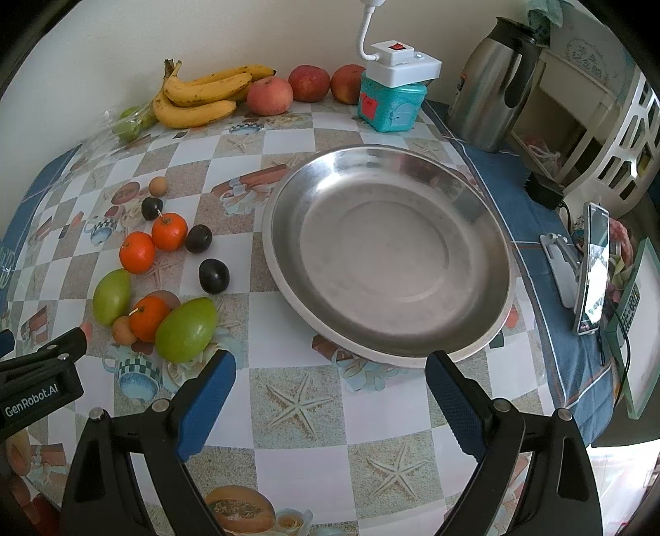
Please report the distance between the lens and the surface at (425, 79). Report lengths in cm.
About 25.4cm from the camera.

how far away is the surface at (127, 241) from the camera in this shot
Report lengths in cm.
The depth is 17.8cm.

how far the surface at (255, 309) from the surface at (127, 241)
Report lengths in cm.
Best guess: 14.3cm.

How far apart, point to point, are the surface at (513, 377) and the surface at (482, 309)? Report lengths in cm.
About 7.9cm, straight-line.

I need the actual distance from the surface at (128, 317) to the surface at (425, 79), not the on-screen one. Report lengths in cm.
Just about 45.3cm.

What's the distance from my viewpoint to the surface at (255, 309)? Report lengths in cm.
Roughly 19.7cm from the viewpoint.

